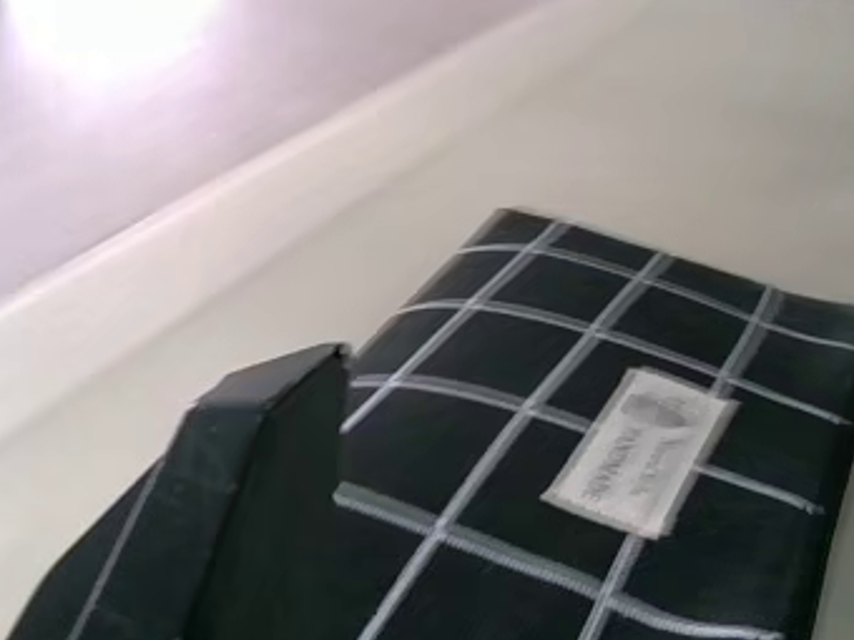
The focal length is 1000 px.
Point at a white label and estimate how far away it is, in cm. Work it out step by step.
Pixel: (629, 473)
Edge pixels: (594, 427), (691, 479)
Size in pixels = √((691 − 594)² + (479 − 427)²) = 110 px
Actual size ≈ 2.6 cm
Distance from the camera = focal length × actual size ÷ size in pixels = 1000 × 2.6 ÷ 110 = 23.6 cm
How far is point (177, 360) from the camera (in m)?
0.275
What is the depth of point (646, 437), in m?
0.239
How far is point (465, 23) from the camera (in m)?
0.561
